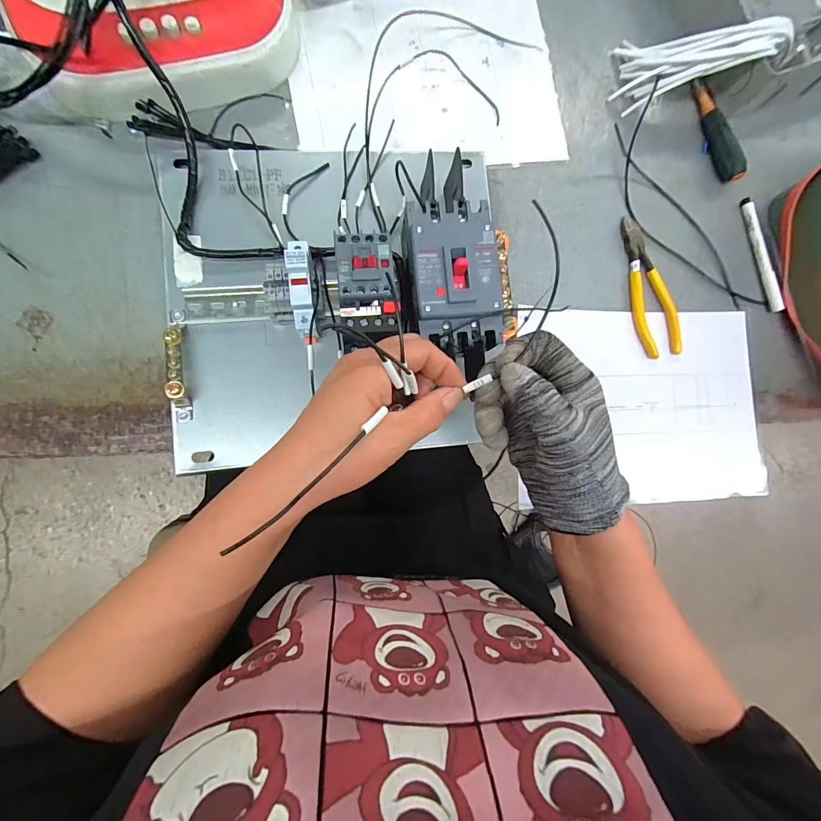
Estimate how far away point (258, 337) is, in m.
0.29
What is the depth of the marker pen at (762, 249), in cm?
45.4
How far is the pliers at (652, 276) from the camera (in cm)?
43.3
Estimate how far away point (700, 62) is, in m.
0.41
